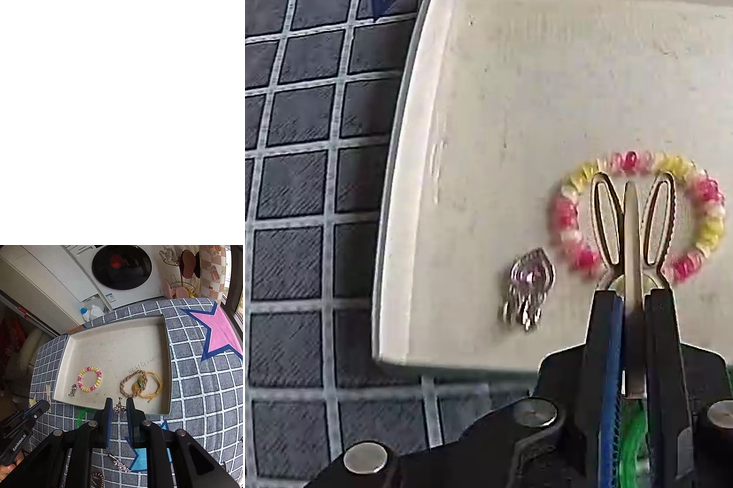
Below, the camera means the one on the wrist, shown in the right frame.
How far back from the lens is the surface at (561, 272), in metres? 0.226 m
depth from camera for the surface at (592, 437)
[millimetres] 75 mm
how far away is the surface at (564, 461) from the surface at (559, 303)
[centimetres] 14.9 cm
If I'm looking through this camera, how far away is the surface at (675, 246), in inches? 8.8 in
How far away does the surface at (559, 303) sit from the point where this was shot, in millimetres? 222 mm
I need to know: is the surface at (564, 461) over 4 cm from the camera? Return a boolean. true
